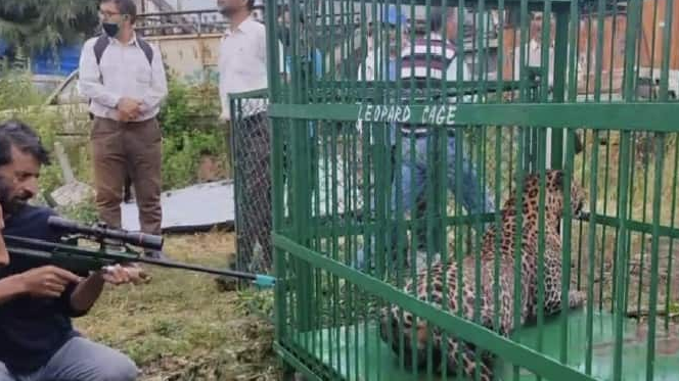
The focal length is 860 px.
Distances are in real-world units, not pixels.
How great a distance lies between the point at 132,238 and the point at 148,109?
127 inches

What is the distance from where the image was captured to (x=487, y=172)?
9.54 ft

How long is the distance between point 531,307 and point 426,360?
106 centimetres

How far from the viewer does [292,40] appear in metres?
3.59

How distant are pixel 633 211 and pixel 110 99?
3.66 metres

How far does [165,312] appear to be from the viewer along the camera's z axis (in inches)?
218

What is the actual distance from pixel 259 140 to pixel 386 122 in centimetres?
275

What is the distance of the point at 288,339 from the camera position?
399 cm

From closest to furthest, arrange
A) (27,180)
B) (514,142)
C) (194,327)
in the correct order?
(514,142) < (27,180) < (194,327)

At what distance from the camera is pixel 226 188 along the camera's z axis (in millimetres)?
9056

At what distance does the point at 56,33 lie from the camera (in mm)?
24315

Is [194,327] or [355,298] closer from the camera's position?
[355,298]

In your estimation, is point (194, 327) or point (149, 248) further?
point (194, 327)

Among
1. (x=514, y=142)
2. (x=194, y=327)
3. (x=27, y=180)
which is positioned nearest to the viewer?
(x=514, y=142)

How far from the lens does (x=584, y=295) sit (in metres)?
4.44

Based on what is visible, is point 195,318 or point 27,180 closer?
point 27,180

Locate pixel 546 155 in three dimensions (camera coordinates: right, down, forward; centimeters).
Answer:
(55, -9, 228)

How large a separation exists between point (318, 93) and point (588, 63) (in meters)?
1.05

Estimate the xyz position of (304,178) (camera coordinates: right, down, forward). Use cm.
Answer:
(-15, -5, 360)

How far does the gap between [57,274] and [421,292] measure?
1308 millimetres

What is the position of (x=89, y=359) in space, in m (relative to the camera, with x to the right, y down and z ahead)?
(-1.00, 0.68, 3.43)

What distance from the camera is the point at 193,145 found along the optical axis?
10536 millimetres

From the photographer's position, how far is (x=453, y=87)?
3.02m
